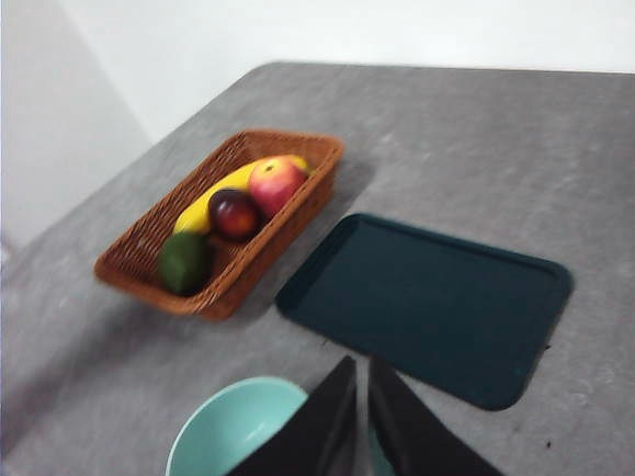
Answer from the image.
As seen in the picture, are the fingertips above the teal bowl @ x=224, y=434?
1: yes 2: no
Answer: 1
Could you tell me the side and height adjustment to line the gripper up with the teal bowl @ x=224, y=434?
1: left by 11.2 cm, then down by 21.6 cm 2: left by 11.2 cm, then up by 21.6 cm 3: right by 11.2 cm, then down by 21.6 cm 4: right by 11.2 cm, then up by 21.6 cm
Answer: 1
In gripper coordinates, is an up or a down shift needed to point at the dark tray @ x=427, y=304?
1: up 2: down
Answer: 2
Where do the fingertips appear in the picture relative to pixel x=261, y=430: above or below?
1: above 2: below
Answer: 1
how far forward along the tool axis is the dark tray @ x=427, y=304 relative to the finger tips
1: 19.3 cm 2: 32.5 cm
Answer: 2
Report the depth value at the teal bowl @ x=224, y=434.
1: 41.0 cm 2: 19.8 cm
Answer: 1
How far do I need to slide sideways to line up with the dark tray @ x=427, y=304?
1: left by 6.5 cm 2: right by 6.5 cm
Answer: 2
